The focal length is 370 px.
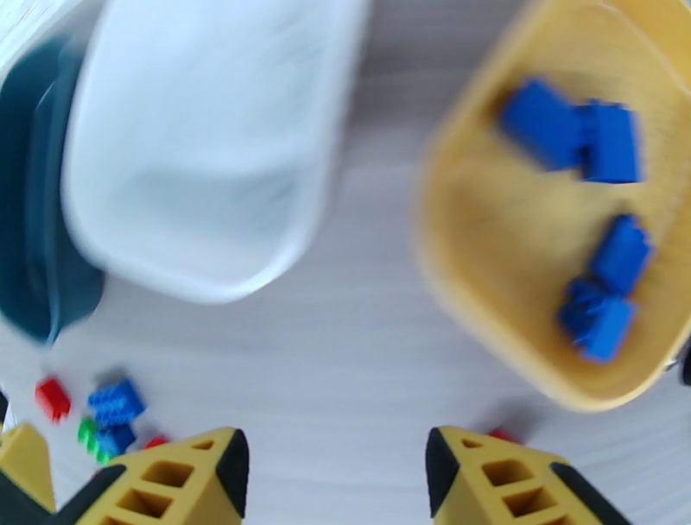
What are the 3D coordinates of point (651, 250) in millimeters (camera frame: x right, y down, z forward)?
(178, -9, 150)

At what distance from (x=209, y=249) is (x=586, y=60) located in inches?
9.82

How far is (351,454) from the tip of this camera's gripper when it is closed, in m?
0.163

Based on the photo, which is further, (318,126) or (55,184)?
(55,184)

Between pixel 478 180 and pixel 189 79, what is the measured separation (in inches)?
7.54

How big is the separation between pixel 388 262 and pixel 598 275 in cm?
12.4

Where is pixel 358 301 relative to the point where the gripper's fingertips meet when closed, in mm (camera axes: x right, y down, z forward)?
(6, -28, 120)

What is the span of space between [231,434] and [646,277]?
0.229 meters

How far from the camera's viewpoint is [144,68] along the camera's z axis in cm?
18.9

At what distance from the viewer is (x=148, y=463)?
0.064 metres

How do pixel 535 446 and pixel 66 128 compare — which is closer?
pixel 66 128

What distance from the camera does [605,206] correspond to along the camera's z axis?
16.7 centimetres

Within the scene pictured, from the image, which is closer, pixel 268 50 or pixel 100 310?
pixel 268 50

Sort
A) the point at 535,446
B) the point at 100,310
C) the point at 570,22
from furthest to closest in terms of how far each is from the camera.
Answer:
the point at 100,310 > the point at 535,446 > the point at 570,22

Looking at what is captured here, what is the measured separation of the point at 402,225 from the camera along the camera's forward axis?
0.648 ft

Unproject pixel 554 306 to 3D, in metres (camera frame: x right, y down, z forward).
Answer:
(0.120, 0.023, 0.181)

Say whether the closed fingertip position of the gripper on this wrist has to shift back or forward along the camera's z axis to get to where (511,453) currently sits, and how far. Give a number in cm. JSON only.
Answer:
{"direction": "back", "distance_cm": 2.1}

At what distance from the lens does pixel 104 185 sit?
184 mm

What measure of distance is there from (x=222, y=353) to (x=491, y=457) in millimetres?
203

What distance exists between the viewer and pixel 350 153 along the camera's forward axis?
0.196 meters

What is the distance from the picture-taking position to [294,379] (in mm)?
227

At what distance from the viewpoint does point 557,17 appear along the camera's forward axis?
5.86 inches

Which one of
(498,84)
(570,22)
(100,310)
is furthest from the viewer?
(100,310)

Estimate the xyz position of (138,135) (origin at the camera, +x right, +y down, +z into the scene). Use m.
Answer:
(-0.140, -0.088, 0.205)

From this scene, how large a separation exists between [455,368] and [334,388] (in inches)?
3.01

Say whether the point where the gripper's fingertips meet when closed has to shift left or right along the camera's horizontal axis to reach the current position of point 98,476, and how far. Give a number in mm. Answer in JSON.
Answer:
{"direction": "left", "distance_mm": 56}

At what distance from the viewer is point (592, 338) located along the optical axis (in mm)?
140
